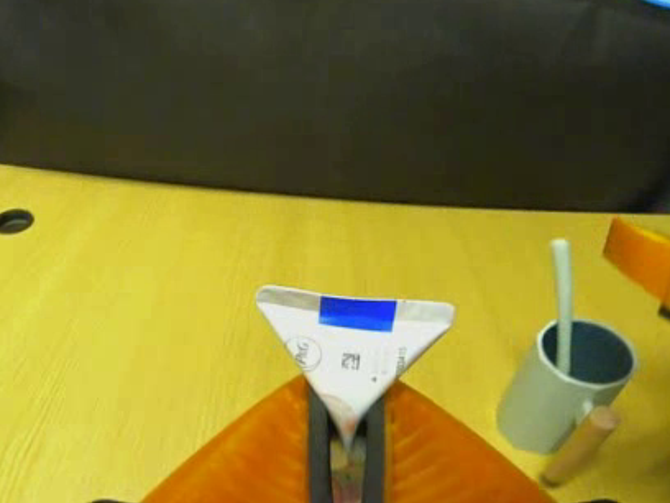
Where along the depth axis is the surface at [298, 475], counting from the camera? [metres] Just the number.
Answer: 0.100
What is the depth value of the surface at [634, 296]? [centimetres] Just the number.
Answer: 54.8
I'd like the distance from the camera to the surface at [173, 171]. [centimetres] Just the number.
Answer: 65.0
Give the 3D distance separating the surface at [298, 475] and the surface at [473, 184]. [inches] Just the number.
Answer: 24.7
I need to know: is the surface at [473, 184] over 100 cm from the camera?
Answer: no
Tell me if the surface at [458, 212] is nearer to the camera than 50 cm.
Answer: no
